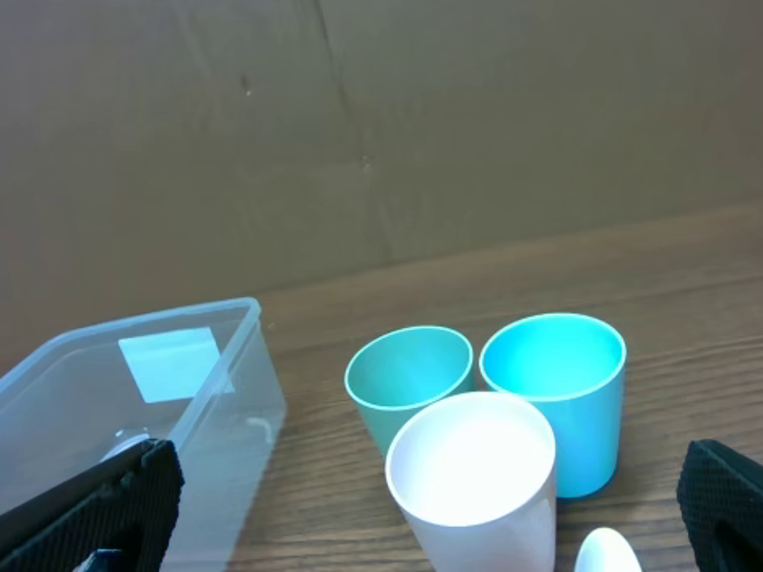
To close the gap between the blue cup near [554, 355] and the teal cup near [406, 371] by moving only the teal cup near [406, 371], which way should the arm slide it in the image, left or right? right
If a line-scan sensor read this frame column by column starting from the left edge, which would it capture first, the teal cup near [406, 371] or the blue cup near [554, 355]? the teal cup
